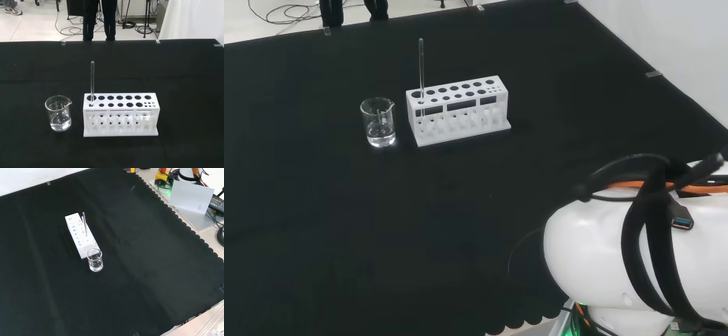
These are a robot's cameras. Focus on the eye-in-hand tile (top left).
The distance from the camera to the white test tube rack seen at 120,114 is 0.653 meters.
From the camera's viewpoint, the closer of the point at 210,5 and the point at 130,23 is the point at 210,5.
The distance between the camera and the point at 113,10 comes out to 2.209 meters.
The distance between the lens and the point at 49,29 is 2.954 meters.
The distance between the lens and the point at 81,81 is 0.862 meters.
